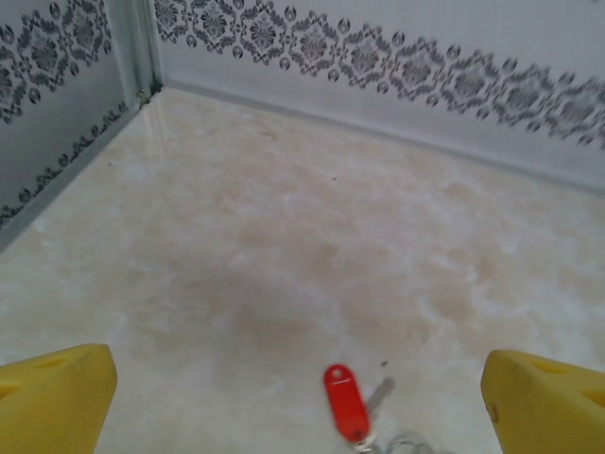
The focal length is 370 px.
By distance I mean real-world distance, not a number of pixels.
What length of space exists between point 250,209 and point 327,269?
0.09m

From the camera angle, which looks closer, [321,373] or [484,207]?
[321,373]

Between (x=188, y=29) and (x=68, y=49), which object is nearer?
(x=68, y=49)

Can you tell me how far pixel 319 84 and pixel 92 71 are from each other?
0.857 feet

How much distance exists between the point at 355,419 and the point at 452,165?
1.013 ft

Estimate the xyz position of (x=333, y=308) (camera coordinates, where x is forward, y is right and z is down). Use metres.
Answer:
(0.289, 0.029, 0.061)

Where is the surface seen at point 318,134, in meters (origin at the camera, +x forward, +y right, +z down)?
(0.434, 0.026, -0.111)

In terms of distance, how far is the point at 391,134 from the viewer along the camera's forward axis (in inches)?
18.34

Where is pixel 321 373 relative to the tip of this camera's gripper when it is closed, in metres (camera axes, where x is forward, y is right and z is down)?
(0.162, 0.017, 0.064)

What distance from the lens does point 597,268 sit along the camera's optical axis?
35.1cm

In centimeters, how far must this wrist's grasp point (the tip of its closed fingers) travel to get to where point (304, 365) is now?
17.5

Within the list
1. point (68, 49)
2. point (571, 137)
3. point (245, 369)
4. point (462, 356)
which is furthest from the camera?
point (571, 137)

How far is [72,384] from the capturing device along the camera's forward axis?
7.8 cm

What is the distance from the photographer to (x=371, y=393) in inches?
9.86

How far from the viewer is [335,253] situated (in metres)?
0.33

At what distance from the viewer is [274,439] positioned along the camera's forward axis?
0.740 feet

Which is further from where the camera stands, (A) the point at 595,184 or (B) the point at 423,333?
(A) the point at 595,184

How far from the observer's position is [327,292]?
298 millimetres

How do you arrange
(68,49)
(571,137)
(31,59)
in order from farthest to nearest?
(571,137) > (68,49) > (31,59)

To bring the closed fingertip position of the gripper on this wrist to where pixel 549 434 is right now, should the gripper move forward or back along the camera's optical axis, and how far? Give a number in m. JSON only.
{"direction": "back", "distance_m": 0.023}

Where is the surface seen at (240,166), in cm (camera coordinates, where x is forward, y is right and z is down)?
(38.3, -5.7, -6.5)

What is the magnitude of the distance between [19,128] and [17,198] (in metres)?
0.07

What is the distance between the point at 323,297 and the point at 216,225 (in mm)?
114

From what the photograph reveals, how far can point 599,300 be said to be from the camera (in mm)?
326

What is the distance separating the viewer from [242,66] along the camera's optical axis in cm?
45.9

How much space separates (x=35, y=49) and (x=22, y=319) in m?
0.25

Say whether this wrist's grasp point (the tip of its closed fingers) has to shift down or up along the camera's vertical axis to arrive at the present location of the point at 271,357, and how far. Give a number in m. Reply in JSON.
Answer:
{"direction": "down", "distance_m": 0.054}
